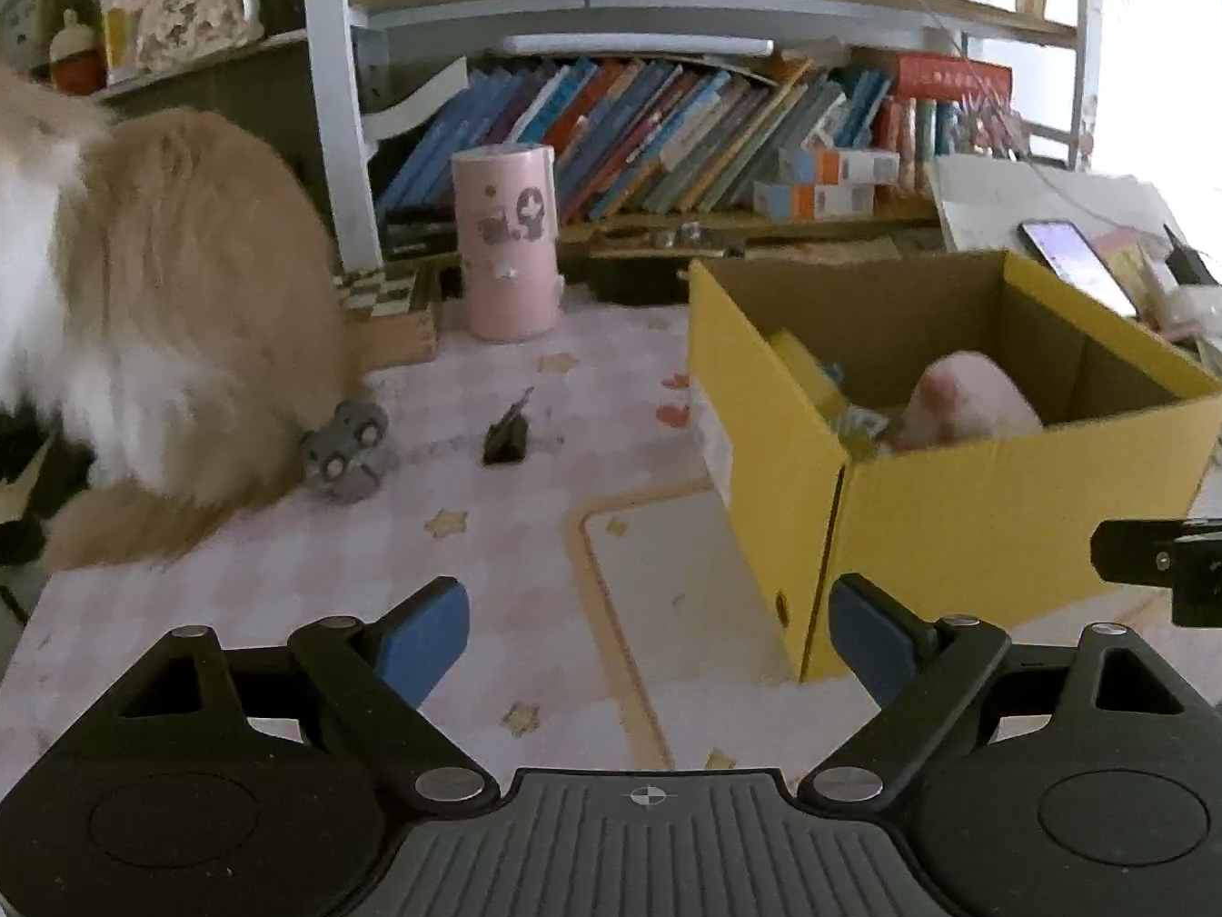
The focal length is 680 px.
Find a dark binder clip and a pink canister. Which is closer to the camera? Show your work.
Dark binder clip: pixel (509, 432), depth ≈ 43.7 cm
Pink canister: pixel (506, 243), depth ≈ 54.2 cm
Comparison: 43.7 < 54.2
Closer: dark binder clip
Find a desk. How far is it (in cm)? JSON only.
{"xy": [286, 568], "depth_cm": 34.5}
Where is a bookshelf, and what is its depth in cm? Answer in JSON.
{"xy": [695, 4], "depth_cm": 70.5}
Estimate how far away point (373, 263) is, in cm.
65.0
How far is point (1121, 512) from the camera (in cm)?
26.8
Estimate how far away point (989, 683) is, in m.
0.078
